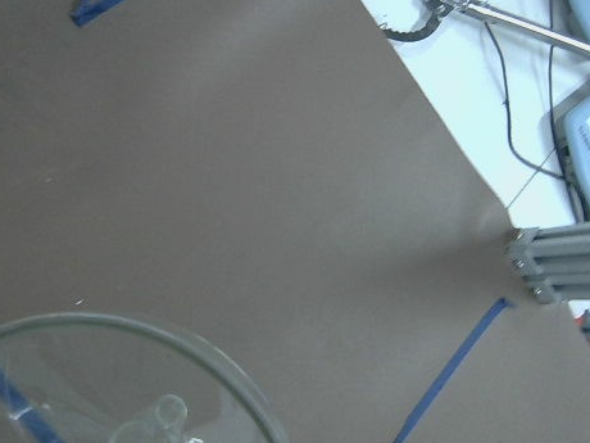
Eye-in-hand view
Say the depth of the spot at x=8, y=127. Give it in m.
0.359 m or so.
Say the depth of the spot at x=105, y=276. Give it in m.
0.377 m or so.
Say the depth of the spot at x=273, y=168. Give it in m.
0.453 m or so.
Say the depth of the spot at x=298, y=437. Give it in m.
0.431 m or so.
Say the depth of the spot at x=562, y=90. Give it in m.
0.805 m or so.
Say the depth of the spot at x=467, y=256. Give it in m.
0.538 m or so.
